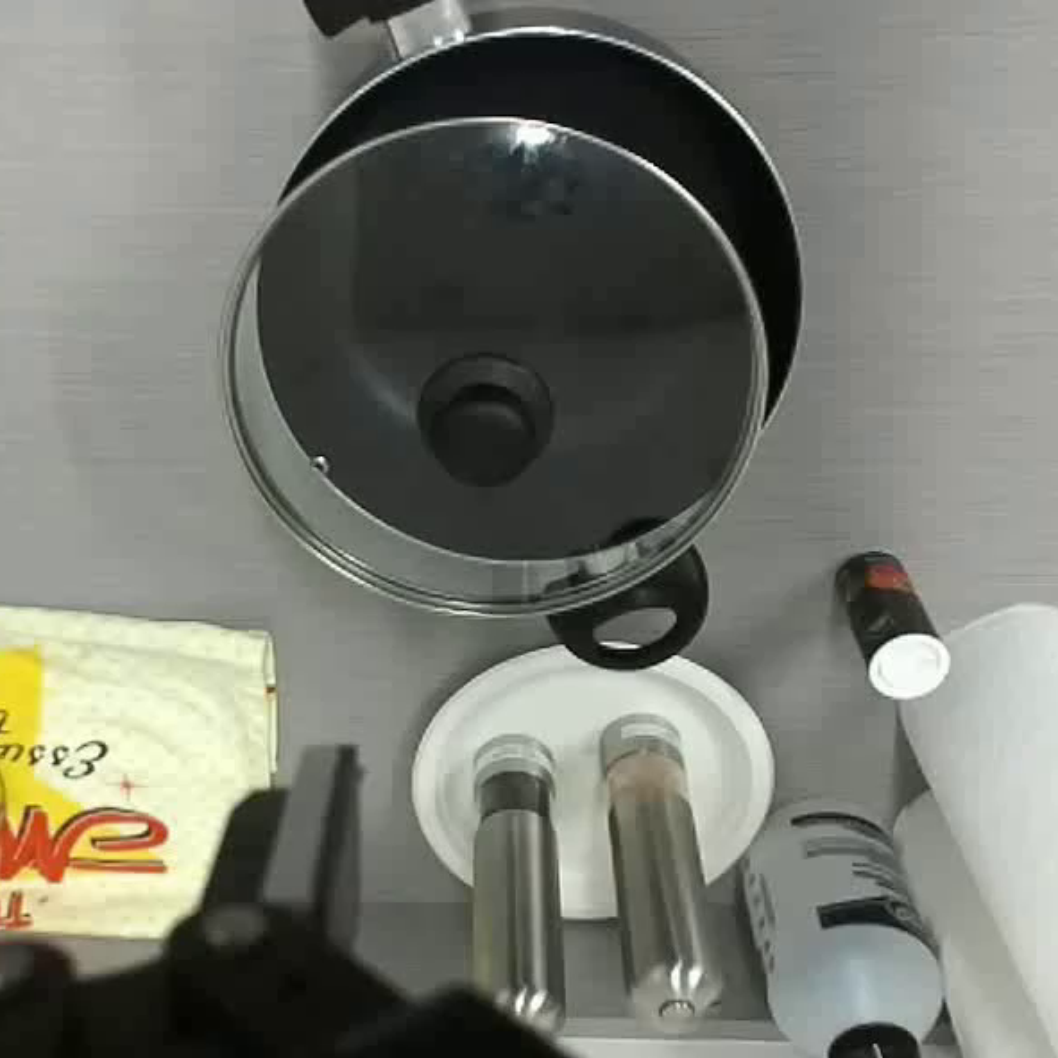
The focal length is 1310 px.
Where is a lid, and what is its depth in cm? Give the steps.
Pixel: (491, 319)
Opposite edges: (226, 366), (765, 366)
Size in pixels = 765 - 226 = 539 px
True size ≈ 24.2 cm
Distance = focal length · true size / size in pixels = 1310 · 24.2 / 539 = 58.8 cm
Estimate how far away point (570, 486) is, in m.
0.620
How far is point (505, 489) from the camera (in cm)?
62.8
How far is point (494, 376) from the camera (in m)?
0.557
